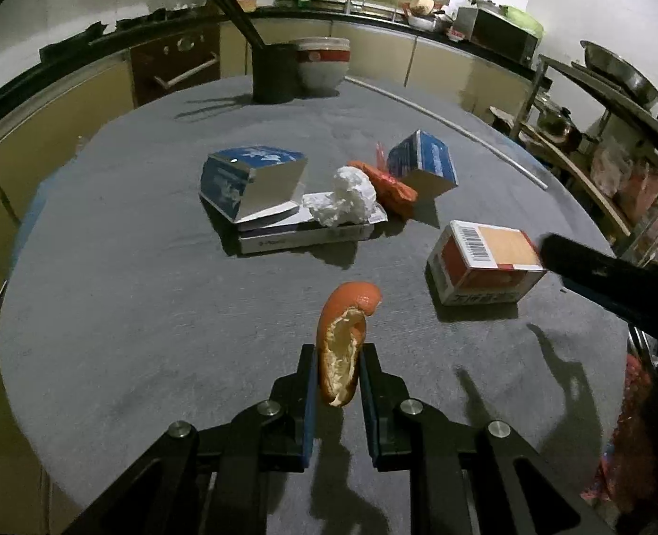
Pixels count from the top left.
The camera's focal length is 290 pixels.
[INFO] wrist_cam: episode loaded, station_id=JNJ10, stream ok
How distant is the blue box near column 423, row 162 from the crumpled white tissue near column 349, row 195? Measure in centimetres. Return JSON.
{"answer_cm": 10}

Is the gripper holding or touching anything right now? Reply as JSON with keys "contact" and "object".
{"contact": true, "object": "curved orange piece with a pale yellowish inside"}

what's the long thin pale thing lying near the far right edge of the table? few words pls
a thin rod or stick

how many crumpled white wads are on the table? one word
One

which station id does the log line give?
The station id in the log is JNJ10.

